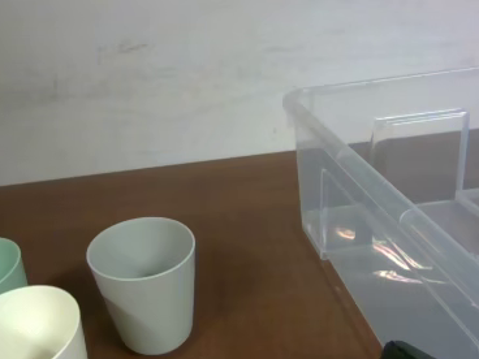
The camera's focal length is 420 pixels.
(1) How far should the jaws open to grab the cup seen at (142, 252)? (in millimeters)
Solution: 63 mm
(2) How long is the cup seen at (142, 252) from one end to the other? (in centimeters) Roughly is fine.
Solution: 10 cm
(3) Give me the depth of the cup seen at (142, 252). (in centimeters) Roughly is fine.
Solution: 34 cm
